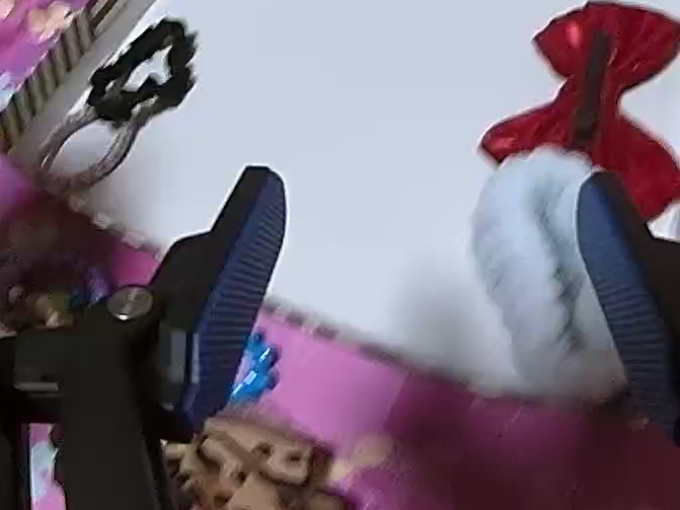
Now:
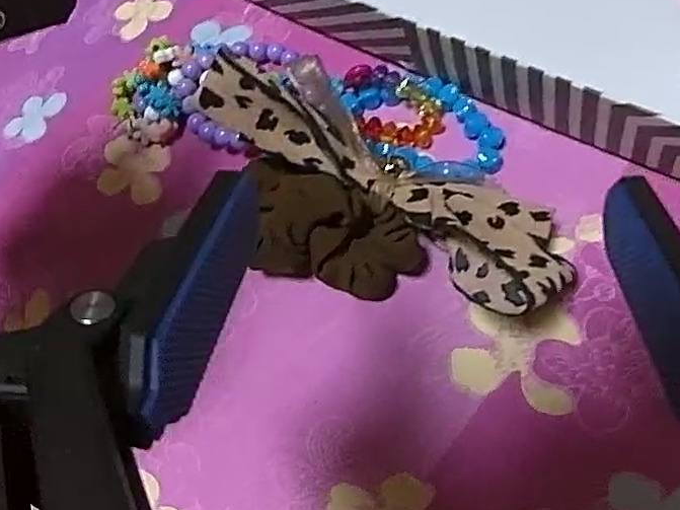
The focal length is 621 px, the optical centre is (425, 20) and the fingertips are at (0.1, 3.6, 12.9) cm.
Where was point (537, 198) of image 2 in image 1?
[313, 418]
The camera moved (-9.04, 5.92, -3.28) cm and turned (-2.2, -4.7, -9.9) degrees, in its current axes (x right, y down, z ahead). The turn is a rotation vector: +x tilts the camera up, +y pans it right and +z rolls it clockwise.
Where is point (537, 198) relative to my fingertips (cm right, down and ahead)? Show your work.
In image 1: (313, 418)
Lens distortion: too large to triangulate
Depth by eye ~ 22.9 cm
Right of the camera ~ 4.3 cm
Down from the camera ~ 6.8 cm
Offset = (right, down, depth) - fingertips = (4.3, 6.8, 22.9) - (0.1, 3.6, 12.9) = (4.2, 3.2, 10.0) cm
Is that point where the fingertips would close? no
